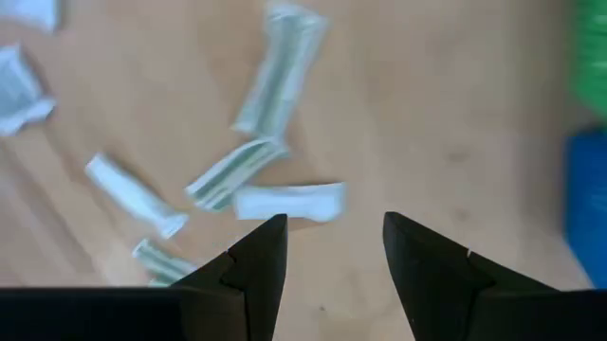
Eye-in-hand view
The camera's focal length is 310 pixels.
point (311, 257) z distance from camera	264 millimetres
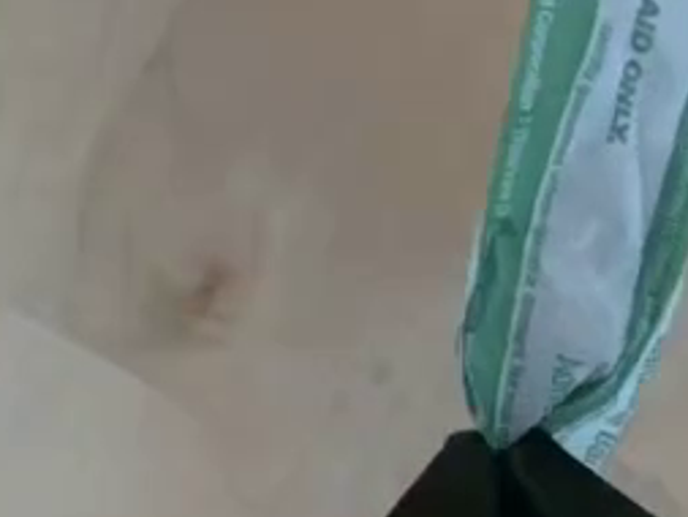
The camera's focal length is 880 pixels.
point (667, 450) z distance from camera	148 millimetres
